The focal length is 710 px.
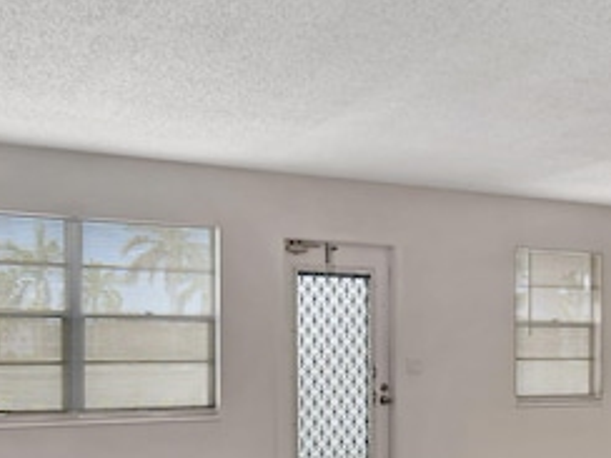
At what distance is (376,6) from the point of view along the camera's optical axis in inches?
108

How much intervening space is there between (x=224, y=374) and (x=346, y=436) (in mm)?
1164

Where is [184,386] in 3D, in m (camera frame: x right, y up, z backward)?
(-0.86, -1.12, -4.82)

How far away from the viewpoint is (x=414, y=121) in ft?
13.5

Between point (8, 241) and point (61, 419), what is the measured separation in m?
1.18

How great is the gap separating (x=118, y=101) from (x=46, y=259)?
1.39 metres

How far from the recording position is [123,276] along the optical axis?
4.77m

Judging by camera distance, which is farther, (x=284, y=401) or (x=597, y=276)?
(x=597, y=276)

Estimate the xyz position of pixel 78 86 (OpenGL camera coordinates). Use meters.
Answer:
(-1.09, 0.66, -3.51)

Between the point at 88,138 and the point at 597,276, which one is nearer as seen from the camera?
the point at 88,138

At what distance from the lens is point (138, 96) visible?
366 centimetres

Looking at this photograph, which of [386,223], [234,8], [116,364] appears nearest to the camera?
[234,8]

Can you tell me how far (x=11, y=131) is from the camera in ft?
13.9

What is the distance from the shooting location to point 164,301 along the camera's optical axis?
16.0 feet

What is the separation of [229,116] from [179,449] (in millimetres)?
2258

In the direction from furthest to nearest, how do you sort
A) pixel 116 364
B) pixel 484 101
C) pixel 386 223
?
pixel 386 223, pixel 116 364, pixel 484 101

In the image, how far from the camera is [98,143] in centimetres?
452

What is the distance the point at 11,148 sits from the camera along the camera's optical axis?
455cm

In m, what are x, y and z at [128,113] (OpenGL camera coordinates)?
(-0.96, 0.60, -3.93)

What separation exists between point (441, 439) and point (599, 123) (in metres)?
2.75

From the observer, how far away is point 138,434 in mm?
4569

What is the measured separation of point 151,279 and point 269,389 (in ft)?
3.78

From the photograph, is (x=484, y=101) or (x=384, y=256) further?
(x=384, y=256)
